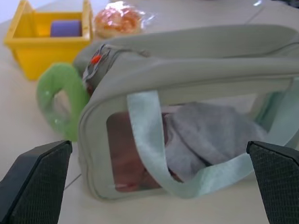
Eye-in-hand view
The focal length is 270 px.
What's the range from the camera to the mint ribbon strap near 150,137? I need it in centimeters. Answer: 20.5 cm or so.
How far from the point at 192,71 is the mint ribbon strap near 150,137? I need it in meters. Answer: roughly 0.058 m
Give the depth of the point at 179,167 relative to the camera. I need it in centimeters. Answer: Roughly 27.8 cm from the viewpoint.
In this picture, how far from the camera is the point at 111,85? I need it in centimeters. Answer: Approximately 20.2 cm.
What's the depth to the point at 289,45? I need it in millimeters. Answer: About 263 mm from the camera.
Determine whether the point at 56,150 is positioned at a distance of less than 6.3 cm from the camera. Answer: No
